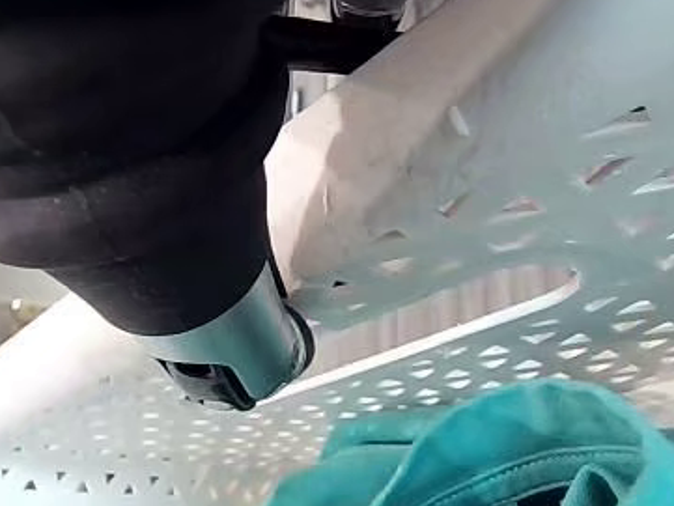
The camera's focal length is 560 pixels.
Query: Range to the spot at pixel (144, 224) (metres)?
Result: From where the picture was taken, the spot at pixel (144, 224) is about 0.059 metres away.
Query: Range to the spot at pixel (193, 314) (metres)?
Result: From where the picture was taken, the spot at pixel (193, 314) is about 0.074 metres away.
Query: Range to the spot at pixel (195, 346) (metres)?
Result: From where the picture was taken, the spot at pixel (195, 346) is about 0.080 metres away.
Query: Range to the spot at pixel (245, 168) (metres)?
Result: From where the picture was taken, the spot at pixel (245, 168) is about 0.062 metres away.
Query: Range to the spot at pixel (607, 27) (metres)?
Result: From where the picture was taken, the spot at pixel (607, 27) is about 0.073 metres away.
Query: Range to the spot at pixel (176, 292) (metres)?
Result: From where the picture was taken, the spot at pixel (176, 292) is about 0.069 metres away.
